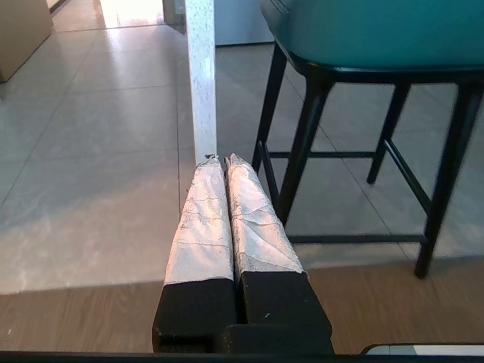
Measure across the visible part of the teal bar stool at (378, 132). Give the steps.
Actual span ≈ 48.2 cm
Edges: (259, 126), (469, 138)
Apparent span = sqrt((469 - 259)^2 + (138 - 126)^2) = 210 px
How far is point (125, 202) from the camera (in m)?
1.08
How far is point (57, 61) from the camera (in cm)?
213.2
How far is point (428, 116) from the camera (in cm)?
141.3
